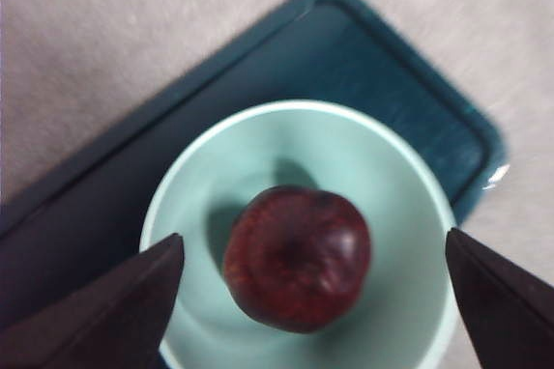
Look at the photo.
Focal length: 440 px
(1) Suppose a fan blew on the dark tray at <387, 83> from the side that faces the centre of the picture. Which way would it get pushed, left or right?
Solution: right
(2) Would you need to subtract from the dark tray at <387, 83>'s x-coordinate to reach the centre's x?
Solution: yes
